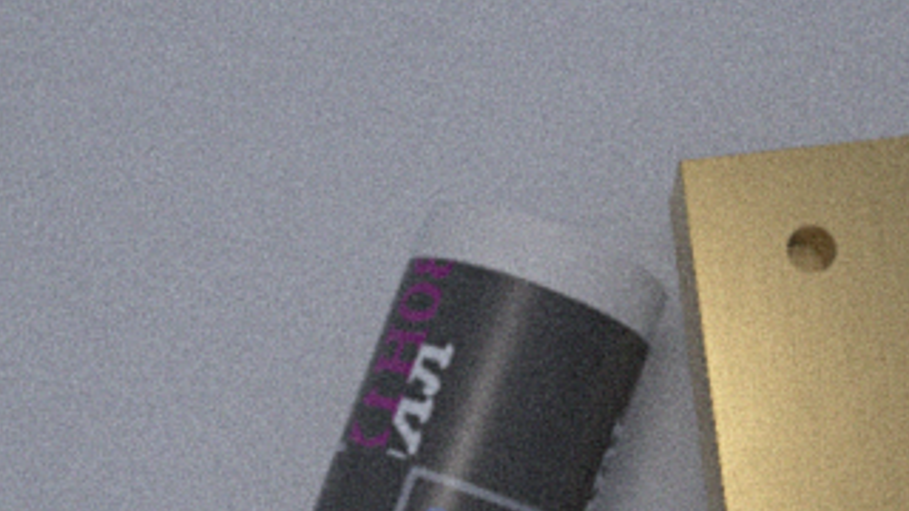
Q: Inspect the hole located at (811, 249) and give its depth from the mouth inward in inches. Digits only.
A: 0.8
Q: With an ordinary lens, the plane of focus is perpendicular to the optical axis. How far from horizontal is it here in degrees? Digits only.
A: 16
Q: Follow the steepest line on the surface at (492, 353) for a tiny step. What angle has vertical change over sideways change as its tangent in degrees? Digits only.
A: 1
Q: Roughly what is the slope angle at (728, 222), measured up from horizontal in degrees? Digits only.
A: 0
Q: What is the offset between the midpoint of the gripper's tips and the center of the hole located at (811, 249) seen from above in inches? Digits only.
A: 5.1
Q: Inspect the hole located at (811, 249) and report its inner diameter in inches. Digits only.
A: 0.5
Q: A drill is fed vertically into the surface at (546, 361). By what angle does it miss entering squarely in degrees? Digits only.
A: 21
